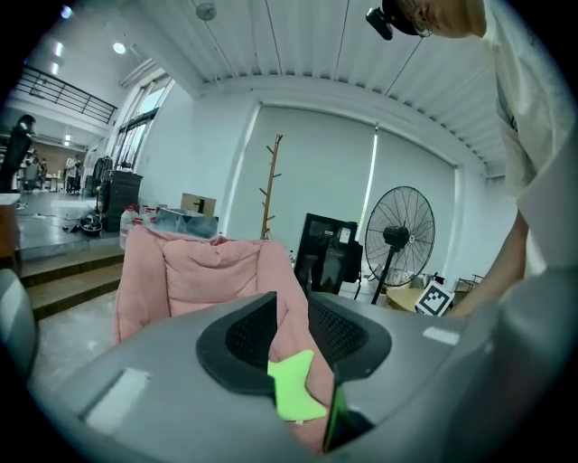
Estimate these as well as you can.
Is distance camera to point <330, 323> smaller than 4 cm? no
what depth is point <372, 201> at
No need to be exact. 160 cm
What's the distance from my viewpoint to point <270, 139>? No need to be exact. 163 cm
Given point <262, 197> and point <342, 266>, return the one closer to the camera. point <342, 266>
From the camera's point of view, how much farther is point <325, 190> than point <184, 231>? No need to be exact. 58 cm
